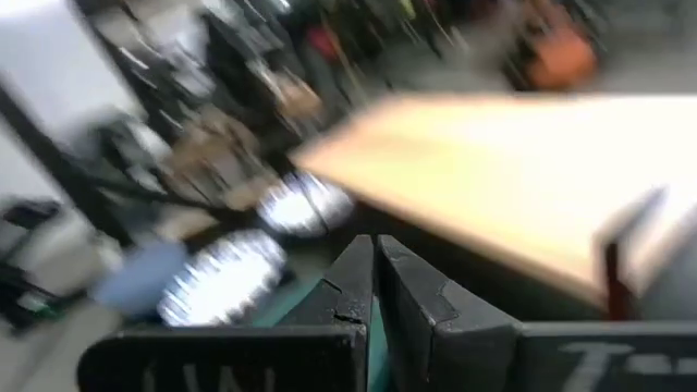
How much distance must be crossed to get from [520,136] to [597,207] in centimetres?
7.9

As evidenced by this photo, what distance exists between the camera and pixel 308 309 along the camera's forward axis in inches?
2.48

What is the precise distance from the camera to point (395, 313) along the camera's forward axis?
0.082m

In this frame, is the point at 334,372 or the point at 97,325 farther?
the point at 97,325

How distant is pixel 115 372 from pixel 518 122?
10.46 inches

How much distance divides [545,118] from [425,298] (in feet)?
0.744

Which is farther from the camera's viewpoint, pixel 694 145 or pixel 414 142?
pixel 414 142

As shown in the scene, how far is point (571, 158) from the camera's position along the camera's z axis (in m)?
0.201

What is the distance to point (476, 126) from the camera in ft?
0.854

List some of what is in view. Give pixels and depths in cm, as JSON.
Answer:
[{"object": "shelf", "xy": [512, 163], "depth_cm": 21.4}]

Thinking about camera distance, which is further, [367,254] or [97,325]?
[97,325]

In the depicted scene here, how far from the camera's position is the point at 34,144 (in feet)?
1.921

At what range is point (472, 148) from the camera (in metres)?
0.240

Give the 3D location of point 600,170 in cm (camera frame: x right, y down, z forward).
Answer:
(13.5, -1.3, 18.7)

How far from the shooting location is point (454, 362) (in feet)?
0.174

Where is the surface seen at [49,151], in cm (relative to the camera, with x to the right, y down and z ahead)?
(-50.9, -7.5, 60.0)

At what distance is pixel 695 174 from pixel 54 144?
31.60 inches

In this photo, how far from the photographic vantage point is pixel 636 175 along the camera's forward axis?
17.6 centimetres
